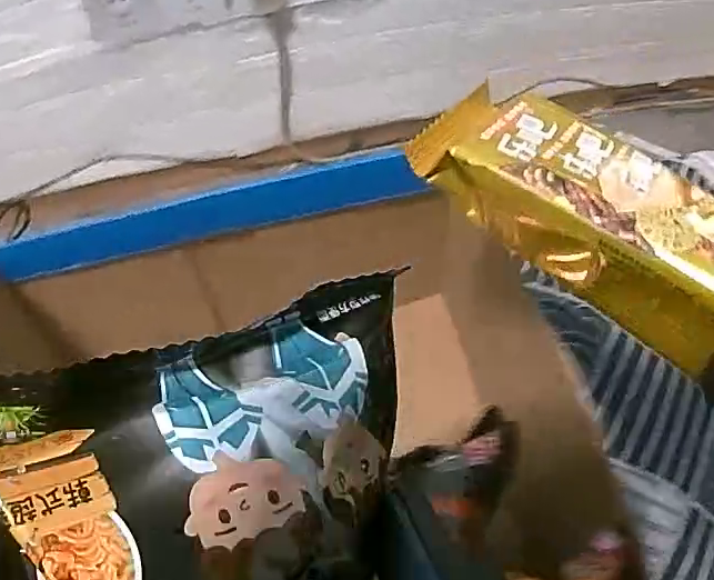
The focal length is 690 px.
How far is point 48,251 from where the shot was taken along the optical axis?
0.293 metres

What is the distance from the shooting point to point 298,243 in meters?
0.327

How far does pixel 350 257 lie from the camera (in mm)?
344

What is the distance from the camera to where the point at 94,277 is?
313 mm

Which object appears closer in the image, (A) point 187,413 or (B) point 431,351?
(A) point 187,413

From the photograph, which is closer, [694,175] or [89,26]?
[694,175]

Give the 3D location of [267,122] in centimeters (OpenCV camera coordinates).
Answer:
(-12.1, -23.6, 93.9)

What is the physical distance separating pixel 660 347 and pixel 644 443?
17.8 centimetres

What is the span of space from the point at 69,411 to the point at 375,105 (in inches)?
35.78

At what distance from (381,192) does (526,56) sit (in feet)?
2.402

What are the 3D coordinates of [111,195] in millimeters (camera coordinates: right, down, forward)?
(-359, -144, 956)

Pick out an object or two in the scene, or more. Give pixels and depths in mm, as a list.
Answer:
- open cardboard box (201,233): 308 mm
- black snack bag (201,547): 88 mm

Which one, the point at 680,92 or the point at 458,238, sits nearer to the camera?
the point at 458,238

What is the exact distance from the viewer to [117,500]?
0.087 metres

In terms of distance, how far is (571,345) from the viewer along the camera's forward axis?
0.351m

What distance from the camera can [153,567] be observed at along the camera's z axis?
8.5cm

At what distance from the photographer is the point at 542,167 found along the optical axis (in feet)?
0.550

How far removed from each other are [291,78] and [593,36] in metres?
0.457
